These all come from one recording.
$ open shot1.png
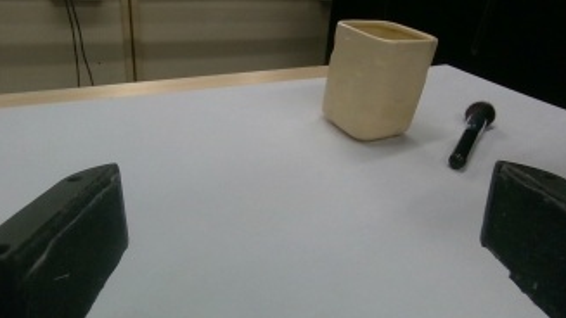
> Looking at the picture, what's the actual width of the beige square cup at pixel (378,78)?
Approx. 9.8 cm.
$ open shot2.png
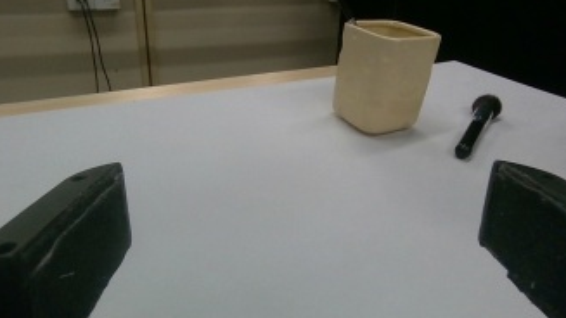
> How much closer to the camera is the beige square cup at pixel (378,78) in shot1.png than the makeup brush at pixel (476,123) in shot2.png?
7.5 cm.
